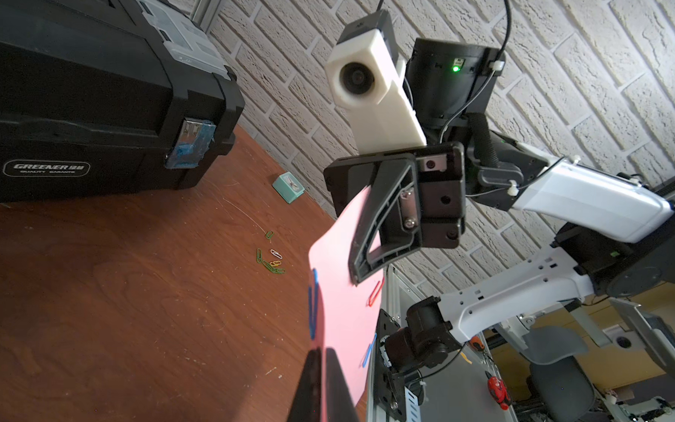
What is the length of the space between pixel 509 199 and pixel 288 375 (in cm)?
34.2

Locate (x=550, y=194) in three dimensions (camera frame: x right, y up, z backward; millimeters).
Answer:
(240, 17, -302)

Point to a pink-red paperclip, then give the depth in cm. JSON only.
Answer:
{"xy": [375, 292], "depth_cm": 17.8}

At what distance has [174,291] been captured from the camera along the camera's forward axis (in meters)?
0.296

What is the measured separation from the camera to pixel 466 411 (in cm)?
58.9

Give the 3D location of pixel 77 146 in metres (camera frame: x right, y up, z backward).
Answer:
(-0.249, 0.058, -0.228)

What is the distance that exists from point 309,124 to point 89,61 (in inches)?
19.33

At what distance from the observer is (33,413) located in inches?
6.88

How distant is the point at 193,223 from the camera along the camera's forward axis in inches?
14.64

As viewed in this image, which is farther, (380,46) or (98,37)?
(98,37)

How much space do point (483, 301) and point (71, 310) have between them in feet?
1.701

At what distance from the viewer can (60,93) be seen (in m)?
0.193

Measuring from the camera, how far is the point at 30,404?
0.176 metres

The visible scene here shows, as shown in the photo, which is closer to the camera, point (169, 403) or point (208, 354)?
point (169, 403)

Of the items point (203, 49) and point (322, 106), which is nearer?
point (203, 49)

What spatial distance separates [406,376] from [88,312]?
0.483 meters

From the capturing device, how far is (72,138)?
0.215 meters

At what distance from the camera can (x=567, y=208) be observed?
0.312 m
